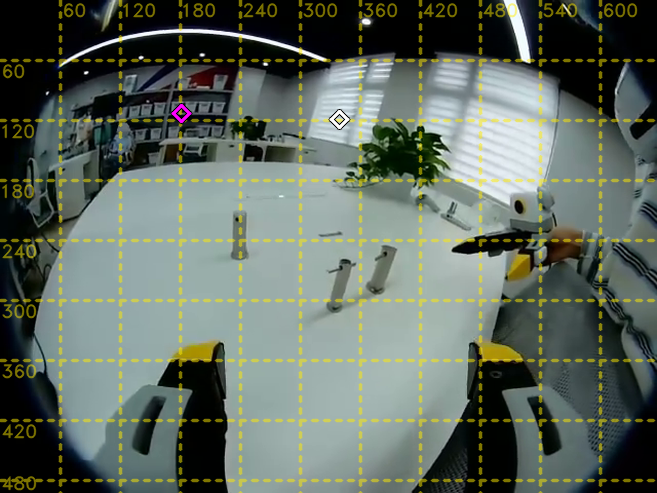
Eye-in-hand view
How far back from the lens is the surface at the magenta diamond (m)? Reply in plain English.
The surface at the magenta diamond sits about 2.832 m away.
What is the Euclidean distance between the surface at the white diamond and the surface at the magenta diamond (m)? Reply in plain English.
Around 3.343 m, point to point.
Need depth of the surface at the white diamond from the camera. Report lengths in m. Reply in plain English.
It's roughly 3.312 m from the lens.
